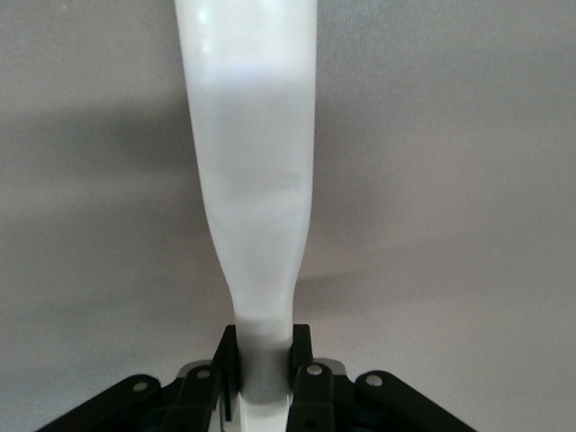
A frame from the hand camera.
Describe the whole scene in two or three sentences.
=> A long, smooth, whitish object runs down from the top of the view, tapering to a narrower section near the bottom. Two black jaws with visible screws sit on either side of that narrow section. The background is a plain grey surface with soft shadows.
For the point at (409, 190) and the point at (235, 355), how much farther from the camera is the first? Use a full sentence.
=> The depth of the point at (409, 190) exceeds that of the point at (235, 355) by 0.032 metres.
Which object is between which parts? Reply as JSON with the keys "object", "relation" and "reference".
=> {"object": "long white object", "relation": "between", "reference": "black gripper fingers"}
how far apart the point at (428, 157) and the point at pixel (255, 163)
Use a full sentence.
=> Measured in 3D, the distance from the point at (428, 157) to the point at pixel (255, 163) is 0.086 metres.
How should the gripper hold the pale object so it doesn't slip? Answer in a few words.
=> Keep a firm grip on its narrow part.
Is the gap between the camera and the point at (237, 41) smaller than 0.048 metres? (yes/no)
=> no
